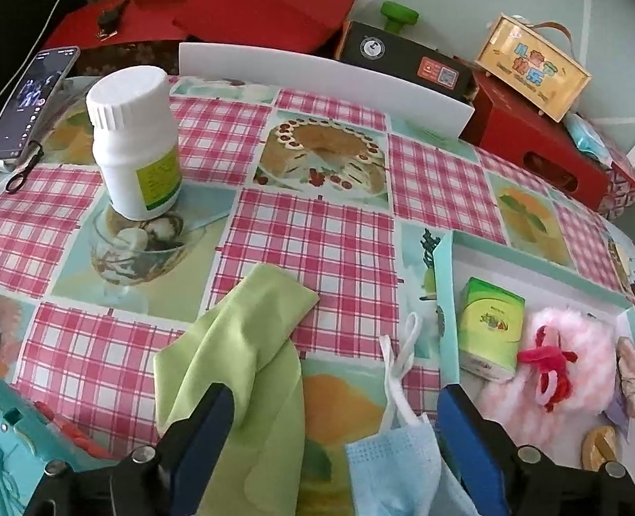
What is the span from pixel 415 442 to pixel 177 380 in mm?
124

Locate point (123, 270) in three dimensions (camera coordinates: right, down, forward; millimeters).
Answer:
(-129, 4, 192)

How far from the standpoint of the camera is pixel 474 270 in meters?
0.248

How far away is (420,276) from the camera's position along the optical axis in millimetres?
236

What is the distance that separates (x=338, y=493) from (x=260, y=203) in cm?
20.3

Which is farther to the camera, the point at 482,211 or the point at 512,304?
the point at 482,211

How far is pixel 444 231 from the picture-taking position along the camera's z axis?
269 mm

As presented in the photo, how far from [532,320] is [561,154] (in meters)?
0.433

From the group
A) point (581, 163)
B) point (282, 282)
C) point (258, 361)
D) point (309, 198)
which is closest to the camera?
point (258, 361)

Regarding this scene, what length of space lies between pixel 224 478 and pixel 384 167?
28.1cm

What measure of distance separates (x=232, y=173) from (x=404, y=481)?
245 mm

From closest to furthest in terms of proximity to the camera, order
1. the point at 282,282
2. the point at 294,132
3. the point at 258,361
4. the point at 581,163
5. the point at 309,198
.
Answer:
the point at 258,361
the point at 282,282
the point at 309,198
the point at 294,132
the point at 581,163

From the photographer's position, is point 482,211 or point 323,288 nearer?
point 323,288

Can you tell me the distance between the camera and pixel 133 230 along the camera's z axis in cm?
21.3

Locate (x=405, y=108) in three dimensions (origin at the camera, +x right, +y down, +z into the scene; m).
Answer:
(0.113, -0.202, 0.396)

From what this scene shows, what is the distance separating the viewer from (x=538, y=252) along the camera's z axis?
292 millimetres

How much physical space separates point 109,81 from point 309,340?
0.203m

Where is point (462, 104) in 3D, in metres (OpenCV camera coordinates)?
(0.190, -0.214, 0.383)

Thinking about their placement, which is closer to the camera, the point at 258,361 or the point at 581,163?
the point at 258,361

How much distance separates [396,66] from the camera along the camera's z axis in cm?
36.5

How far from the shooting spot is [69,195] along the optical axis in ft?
0.708

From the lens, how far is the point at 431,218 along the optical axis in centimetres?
27.4

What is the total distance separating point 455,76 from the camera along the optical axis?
37.4cm
